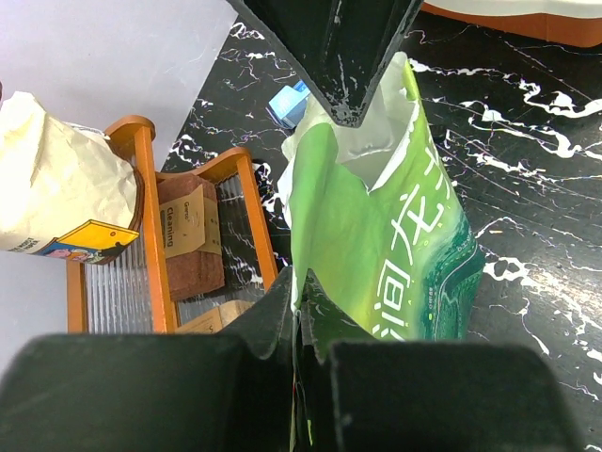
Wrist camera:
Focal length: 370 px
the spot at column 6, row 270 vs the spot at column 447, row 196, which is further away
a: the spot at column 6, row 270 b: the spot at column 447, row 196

a

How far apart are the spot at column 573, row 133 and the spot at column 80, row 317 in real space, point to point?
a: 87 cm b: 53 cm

b

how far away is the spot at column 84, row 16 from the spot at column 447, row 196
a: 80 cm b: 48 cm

b

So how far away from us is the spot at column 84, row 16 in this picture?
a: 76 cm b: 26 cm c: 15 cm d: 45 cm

d

